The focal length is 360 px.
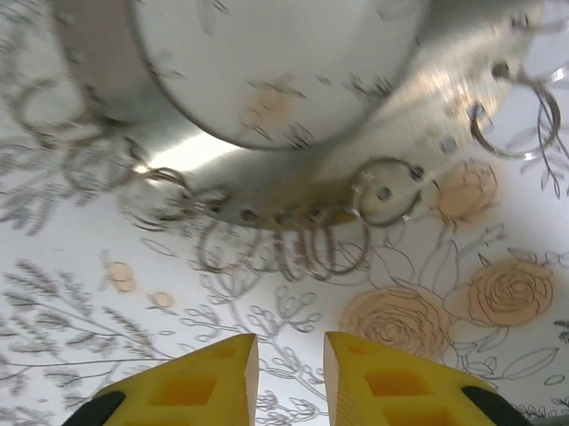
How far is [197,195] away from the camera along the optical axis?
0.126m

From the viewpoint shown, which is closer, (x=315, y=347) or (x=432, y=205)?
(x=432, y=205)

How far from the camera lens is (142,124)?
0.396ft

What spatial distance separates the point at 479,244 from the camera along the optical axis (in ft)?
0.379

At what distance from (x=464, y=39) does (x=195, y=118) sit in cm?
8.3

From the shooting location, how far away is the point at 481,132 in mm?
105

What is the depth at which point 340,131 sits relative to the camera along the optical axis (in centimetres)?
11.1

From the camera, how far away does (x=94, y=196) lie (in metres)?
0.133

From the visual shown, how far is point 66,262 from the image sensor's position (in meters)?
0.145

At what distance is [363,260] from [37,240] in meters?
0.128

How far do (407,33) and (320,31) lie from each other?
0.025m

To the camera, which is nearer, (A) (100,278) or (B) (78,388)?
(A) (100,278)

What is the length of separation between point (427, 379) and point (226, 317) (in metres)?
0.090

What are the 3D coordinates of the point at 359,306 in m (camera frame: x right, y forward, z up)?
(0.027, 0.130, -0.034)

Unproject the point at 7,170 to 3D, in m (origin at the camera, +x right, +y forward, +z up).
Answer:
(-0.105, 0.135, 0.016)

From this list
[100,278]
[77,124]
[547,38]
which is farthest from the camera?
[100,278]

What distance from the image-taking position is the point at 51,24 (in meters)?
0.115
